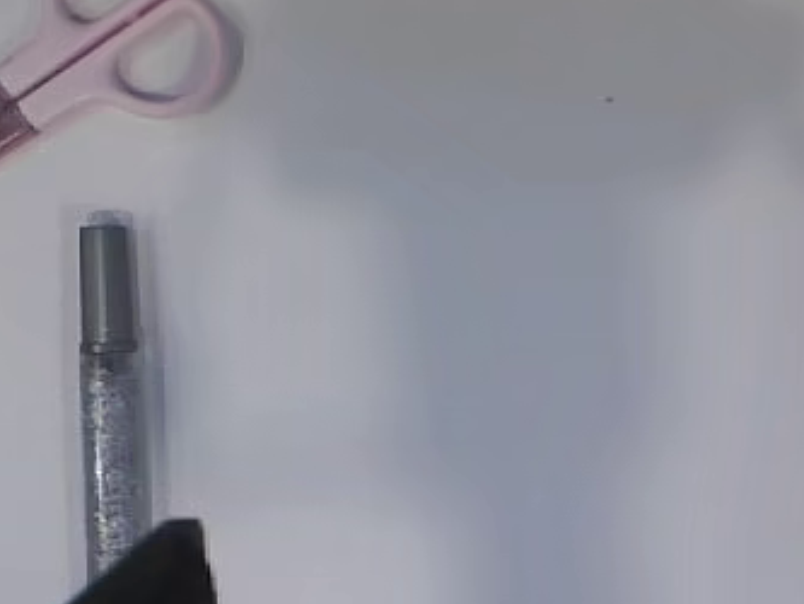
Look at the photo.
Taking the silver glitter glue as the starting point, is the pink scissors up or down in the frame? Up
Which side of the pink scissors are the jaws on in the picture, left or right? Right
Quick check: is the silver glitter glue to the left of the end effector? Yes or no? Yes
